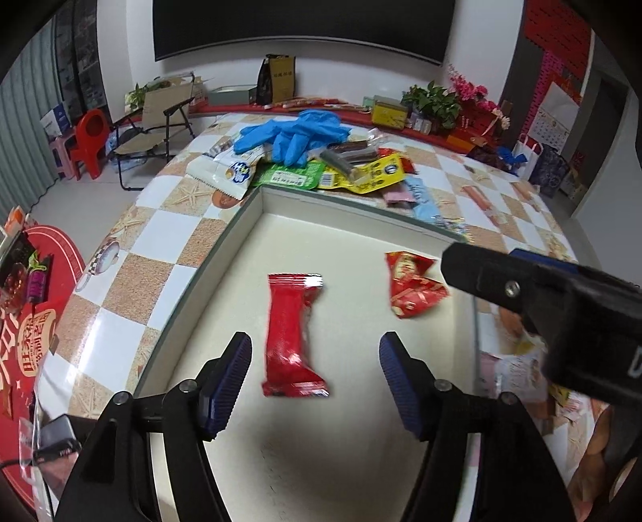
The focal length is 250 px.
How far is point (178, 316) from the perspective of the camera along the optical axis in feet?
0.488

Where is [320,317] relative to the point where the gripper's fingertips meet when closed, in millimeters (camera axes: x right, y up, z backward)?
(4, 3, -52)

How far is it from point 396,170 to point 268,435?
11.58 inches

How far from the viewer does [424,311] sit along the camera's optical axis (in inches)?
7.52

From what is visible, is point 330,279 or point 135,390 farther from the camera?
point 330,279

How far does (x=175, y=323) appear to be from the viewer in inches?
5.77

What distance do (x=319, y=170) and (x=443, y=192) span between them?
0.590ft

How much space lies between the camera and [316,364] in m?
0.161

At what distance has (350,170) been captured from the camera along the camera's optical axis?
27.5cm

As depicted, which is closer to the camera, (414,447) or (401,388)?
(401,388)

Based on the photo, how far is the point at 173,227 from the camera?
0.229 metres

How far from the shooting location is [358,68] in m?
1.045

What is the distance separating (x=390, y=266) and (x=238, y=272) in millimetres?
128

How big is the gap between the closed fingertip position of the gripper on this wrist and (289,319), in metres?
0.031

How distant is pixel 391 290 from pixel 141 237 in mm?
253

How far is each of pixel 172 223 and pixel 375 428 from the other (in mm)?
267

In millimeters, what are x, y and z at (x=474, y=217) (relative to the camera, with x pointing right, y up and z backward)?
(221, 78, -283)

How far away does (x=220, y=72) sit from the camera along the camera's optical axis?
1.143 m

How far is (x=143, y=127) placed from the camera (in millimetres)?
1101

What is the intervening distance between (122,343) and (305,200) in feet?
0.691

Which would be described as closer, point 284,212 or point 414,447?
point 414,447

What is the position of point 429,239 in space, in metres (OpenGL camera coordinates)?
(0.109, 0.034, -0.217)

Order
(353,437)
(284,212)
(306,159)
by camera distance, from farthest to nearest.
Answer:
1. (306,159)
2. (284,212)
3. (353,437)

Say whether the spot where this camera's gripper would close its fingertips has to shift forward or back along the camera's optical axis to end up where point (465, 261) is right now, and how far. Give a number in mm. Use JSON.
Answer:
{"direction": "back", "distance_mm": 55}

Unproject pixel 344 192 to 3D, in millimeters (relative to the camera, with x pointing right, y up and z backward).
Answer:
(35, 97, -281)

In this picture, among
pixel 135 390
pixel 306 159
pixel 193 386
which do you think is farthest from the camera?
pixel 306 159

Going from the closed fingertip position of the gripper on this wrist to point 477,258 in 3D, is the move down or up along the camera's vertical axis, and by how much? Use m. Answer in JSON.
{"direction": "up", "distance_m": 0.040}
